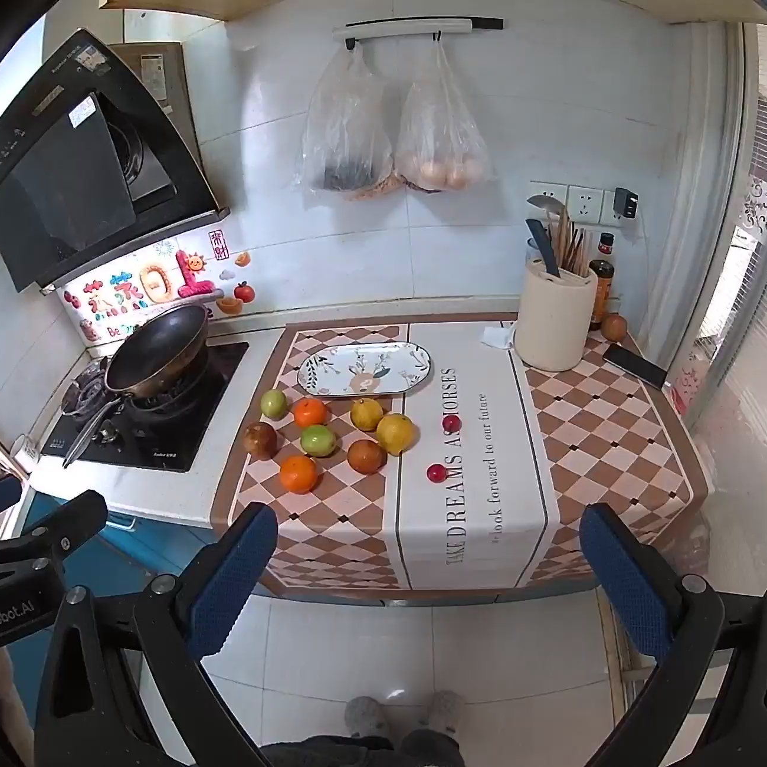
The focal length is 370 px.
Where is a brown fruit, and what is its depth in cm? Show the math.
Location: (366, 456)
Endpoints: (349, 448), (382, 465)
Span in the image = √((382 - 349)² + (465 - 448)²) = 37 px
Physical span ≈ 6.0 cm
Depth = focal length × physical span / span in the image = 370 × 6.0 / 37 = 60.0 cm
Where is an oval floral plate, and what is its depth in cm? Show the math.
Location: (396, 366)
Endpoints: (297, 373), (429, 366)
Span in the image = √((429 - 297)² + (373 - 366)²) = 132 px
Physical span ≈ 27.9 cm
Depth = focal length × physical span / span in the image = 370 × 27.9 / 132 = 78.2 cm
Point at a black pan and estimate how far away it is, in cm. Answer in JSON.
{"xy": [153, 358], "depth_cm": 73.6}
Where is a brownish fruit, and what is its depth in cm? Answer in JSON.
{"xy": [258, 441], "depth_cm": 58.1}
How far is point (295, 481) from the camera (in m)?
0.544
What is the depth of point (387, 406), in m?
0.691
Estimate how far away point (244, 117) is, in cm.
51.4
